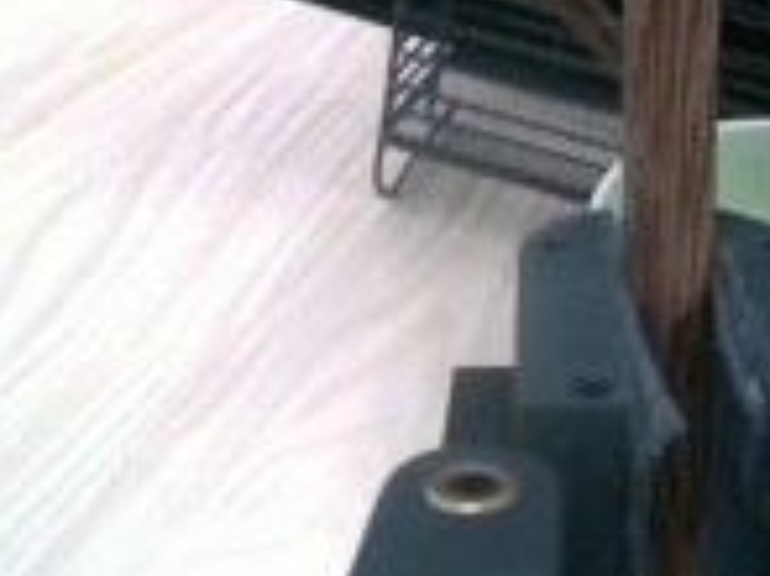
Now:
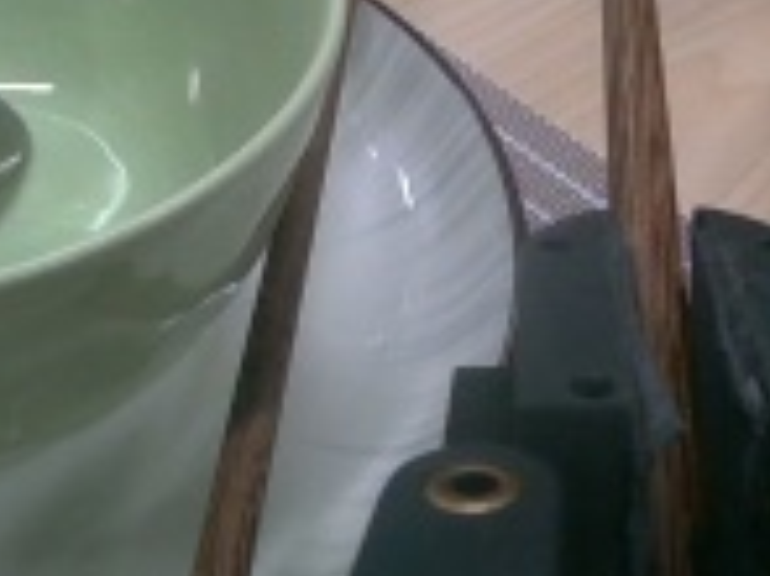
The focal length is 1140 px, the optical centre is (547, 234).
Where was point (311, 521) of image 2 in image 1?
out of view
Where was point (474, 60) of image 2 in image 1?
out of view
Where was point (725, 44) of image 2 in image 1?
out of view
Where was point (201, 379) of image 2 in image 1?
out of view
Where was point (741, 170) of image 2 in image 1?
out of view
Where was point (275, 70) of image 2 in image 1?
out of view
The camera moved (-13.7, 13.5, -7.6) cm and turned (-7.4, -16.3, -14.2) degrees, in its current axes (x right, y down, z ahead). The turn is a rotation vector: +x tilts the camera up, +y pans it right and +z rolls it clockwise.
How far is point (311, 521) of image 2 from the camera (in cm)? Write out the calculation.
Same point in image 1: out of view, so can't triangulate
Depth ≈ 16.5 cm
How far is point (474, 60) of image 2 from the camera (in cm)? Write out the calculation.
Same point in image 1: out of view, so can't triangulate
Depth ≈ 27.4 cm
